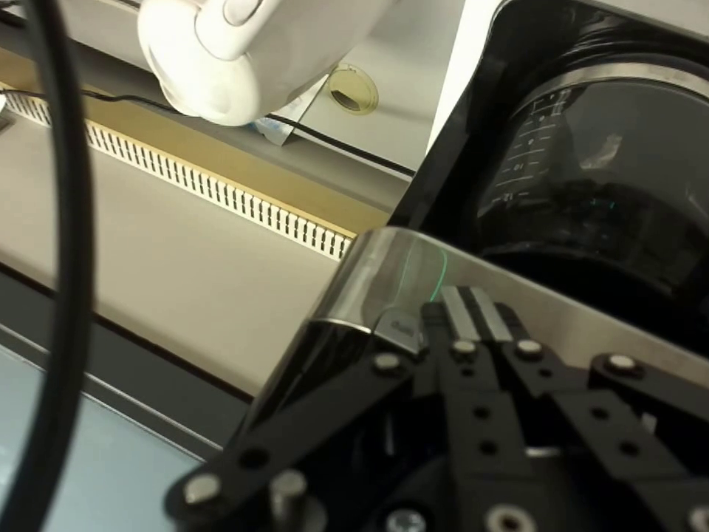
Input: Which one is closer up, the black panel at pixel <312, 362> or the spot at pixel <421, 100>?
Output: the black panel at pixel <312, 362>
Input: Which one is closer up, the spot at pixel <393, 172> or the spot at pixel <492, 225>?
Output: the spot at pixel <492, 225>
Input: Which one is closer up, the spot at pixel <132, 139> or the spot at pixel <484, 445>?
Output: the spot at pixel <484, 445>
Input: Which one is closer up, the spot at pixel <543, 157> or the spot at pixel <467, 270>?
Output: the spot at pixel <467, 270>
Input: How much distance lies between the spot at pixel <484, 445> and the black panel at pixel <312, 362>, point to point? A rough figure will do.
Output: 100 mm
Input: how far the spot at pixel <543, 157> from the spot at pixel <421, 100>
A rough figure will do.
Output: 370 mm
